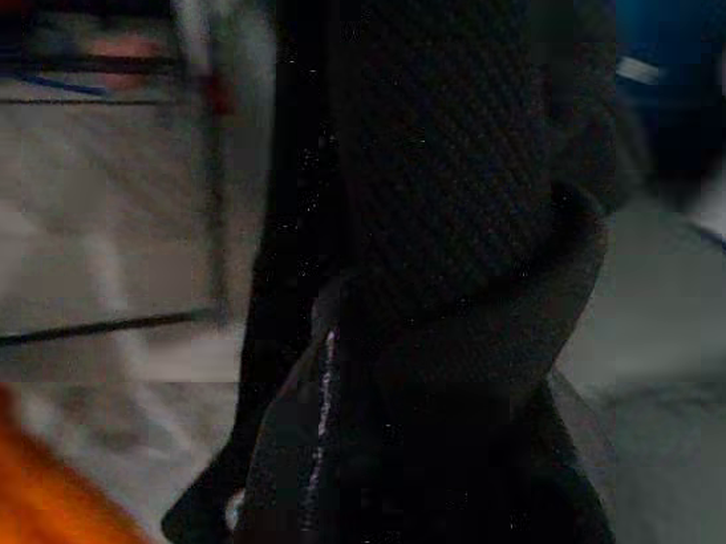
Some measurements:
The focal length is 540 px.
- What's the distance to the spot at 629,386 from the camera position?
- 28.6 centimeters
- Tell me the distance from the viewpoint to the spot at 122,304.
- 86.3 centimeters
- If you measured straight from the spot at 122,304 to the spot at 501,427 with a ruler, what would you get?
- 90.0 centimeters
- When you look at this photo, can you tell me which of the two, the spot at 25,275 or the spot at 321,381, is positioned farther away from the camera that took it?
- The spot at 25,275
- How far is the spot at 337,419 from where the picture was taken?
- 5.7 centimeters
